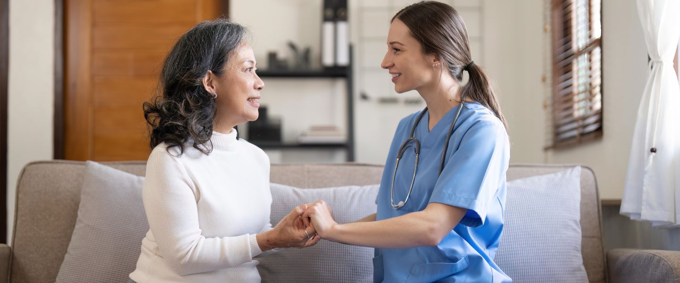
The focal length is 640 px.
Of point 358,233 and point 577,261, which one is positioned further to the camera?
point 577,261

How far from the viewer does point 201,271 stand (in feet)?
4.77

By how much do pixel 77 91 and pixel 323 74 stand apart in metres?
1.63

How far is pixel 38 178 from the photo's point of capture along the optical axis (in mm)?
2025

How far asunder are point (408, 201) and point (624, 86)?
144cm

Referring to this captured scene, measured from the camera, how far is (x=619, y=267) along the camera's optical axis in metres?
1.86

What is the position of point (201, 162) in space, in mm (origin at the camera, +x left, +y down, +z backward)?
(324, 50, -1506)

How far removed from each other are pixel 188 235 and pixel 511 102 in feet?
10.1

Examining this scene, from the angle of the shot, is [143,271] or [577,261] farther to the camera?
[577,261]

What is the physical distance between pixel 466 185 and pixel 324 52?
108 inches

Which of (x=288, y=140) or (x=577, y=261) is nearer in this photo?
(x=577, y=261)

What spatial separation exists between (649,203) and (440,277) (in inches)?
34.2

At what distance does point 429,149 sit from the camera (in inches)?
61.5

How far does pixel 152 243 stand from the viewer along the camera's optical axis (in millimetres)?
1523

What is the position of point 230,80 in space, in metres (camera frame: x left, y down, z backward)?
(0.27, -0.15, -1.61)

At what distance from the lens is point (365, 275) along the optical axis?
72.3 inches

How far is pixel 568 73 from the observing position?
3.30m

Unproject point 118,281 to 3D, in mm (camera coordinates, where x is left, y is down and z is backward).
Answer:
(628, 397, -1818)

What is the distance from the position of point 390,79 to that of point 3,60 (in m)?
2.45

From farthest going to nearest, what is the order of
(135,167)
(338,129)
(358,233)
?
(338,129) > (135,167) > (358,233)

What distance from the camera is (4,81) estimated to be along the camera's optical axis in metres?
4.04

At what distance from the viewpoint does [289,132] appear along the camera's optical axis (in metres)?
4.18

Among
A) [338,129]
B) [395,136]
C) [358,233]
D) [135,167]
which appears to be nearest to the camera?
[358,233]
